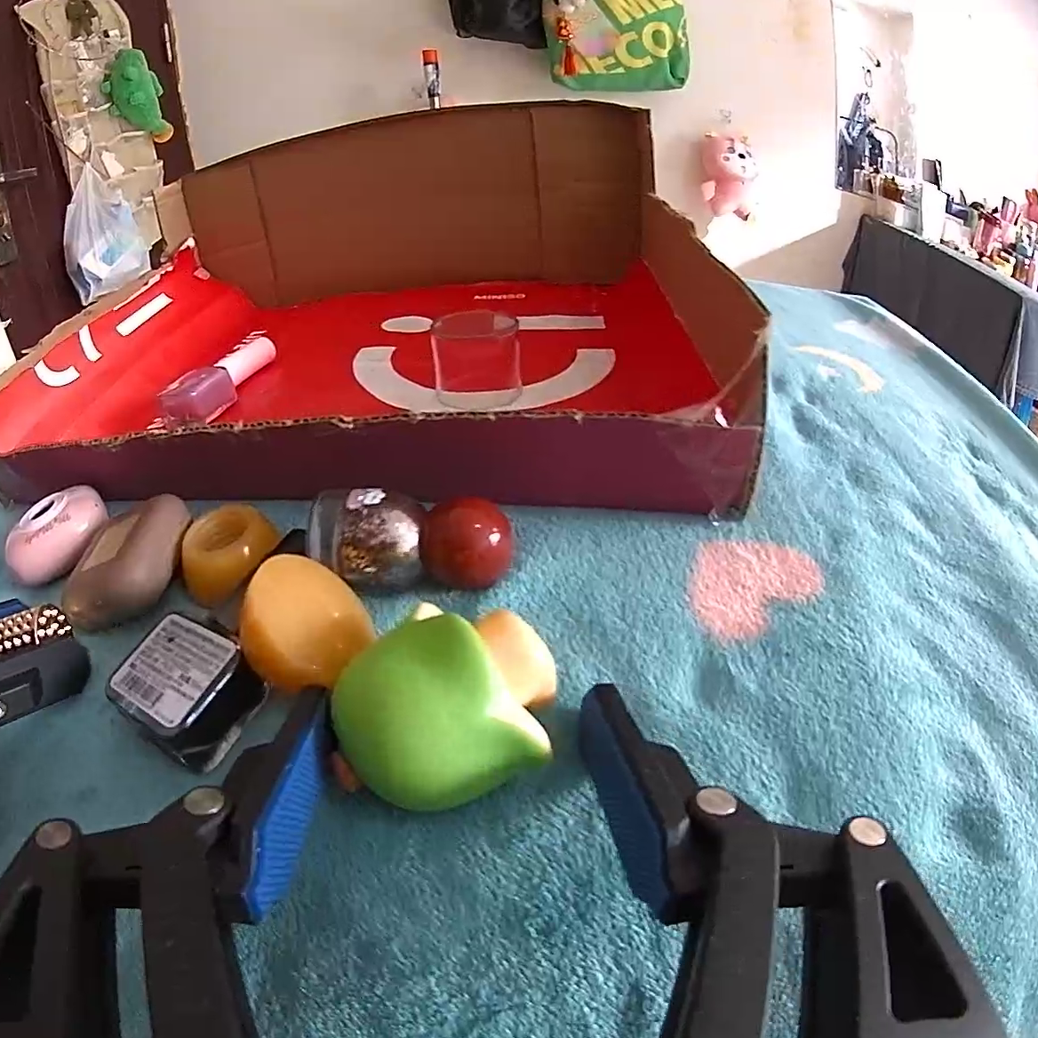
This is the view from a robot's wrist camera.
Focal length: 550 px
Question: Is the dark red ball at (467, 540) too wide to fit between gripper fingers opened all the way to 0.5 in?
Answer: Yes.

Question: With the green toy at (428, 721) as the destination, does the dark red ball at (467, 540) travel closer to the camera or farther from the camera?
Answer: Closer.

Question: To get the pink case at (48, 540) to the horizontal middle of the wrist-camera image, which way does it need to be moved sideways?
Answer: Right.

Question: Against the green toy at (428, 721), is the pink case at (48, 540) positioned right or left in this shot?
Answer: Left.

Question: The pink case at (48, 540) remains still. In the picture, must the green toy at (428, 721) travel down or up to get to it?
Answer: Up.

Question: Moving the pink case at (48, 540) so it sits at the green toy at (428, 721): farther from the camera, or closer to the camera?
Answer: Closer.

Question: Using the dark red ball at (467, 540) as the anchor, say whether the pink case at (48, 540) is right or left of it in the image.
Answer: Left.

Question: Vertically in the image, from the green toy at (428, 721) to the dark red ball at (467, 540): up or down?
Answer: Up.

